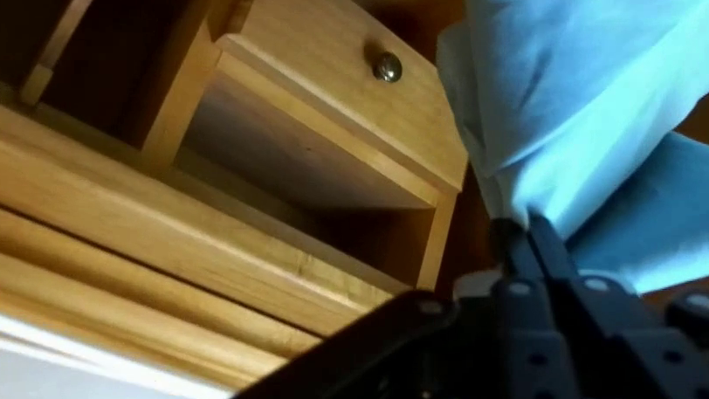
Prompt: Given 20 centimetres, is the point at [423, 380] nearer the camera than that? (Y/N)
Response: Y

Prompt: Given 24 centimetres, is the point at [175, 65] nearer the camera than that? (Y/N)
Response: N

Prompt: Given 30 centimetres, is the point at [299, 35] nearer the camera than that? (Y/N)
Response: N

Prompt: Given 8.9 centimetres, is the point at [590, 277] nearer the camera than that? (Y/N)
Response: N

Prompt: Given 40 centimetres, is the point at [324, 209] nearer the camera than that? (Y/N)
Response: N

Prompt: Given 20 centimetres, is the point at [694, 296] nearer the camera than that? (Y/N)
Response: Y

